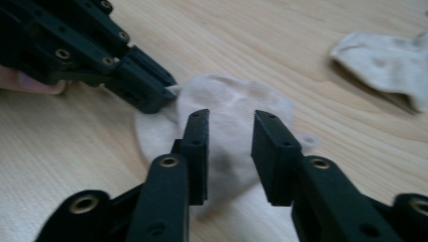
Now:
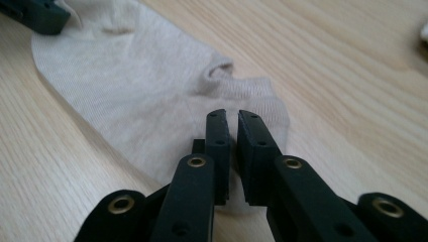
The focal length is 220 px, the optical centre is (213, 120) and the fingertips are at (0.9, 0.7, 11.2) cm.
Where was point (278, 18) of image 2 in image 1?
[227, 47]
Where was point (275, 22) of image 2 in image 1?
[225, 50]
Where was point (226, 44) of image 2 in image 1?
[186, 68]
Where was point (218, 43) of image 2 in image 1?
[180, 67]
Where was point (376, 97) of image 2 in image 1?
[302, 101]
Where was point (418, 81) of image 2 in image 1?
[333, 88]
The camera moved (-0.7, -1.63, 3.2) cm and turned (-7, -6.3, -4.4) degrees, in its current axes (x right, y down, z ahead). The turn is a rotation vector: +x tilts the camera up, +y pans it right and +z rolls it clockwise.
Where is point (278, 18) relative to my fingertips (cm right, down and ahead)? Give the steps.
In image 1: (227, 47)
Lens distortion: small
Corrected for the turn = (227, 47) rotated by (7, 6.3, 4.4) degrees = (260, 17)
Parallax in x = 260 - 278 = -18 px
Pixels from centre = 260 - 213 = 47 px
Depth = (focal length · move right - pixels from centre · move ahead) / parallax = (220 · (-0.7) - 47 · 3.2) / (-18) = (-154 - 150.4) / (-18) = -304.4 / (-18) = 16.9 cm
Right of the camera = (x - centre x) · depth / focal length = (278 - 213) · 16.9 / 220 = 5.0 cm
Down from the camera = (y - centre y) · depth / focal length = (18 - 120) · 16.9 / 220 = -7.8 cm
From the fingertips = (right, down, depth) - fingertips = (5.0, -7.8, 16.9) - (0.9, 0.7, 11.2) = (4.1, -8.5, 5.7) cm
Between the fingers? no
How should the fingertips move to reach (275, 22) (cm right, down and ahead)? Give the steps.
In image 1: (225, 50)
Lens distortion: small
Corrected for the turn = (225, 50) rotated by (7, 6.3, 4.4) degrees = (257, 20)
Parallax in x = 257 - 275 = -18 px
Pixels from centre = 257 - 213 = 44 px
Depth = (focal length · move right - pixels from centre · move ahead) / parallax = (220 · (-0.7) - 44 · 3.2) / (-18) = (-154 - 140.8) / (-18) = -294.8 / (-18) = 16.4 cm
Right of the camera = (x - centre x) · depth / focal length = (275 - 213) · 16.4 / 220 = 4.6 cm
Down from the camera = (y - centre y) · depth / focal length = (22 - 120) · 16.4 / 220 = -7.3 cm
From the fingertips = (right, down, depth) - fingertips = (4.6, -7.3, 16.4) - (0.9, 0.7, 11.2) = (3.7, -8.0, 5.2) cm
Between the fingers? no
